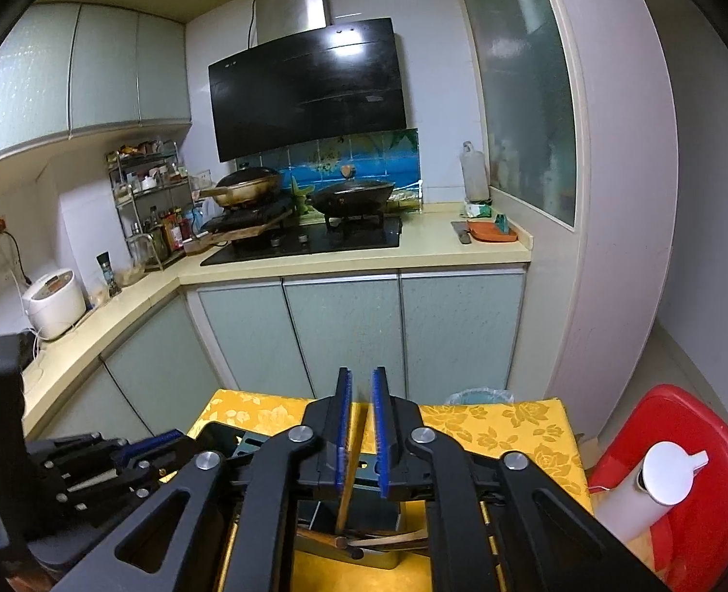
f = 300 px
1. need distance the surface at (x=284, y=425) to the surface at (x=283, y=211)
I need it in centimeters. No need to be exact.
94
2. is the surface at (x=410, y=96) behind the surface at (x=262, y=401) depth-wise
Yes
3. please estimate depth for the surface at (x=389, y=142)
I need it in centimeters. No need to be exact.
118
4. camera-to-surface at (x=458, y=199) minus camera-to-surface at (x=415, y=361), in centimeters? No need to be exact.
26
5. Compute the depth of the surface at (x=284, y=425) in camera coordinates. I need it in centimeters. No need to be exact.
46
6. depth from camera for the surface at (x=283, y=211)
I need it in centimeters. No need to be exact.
118
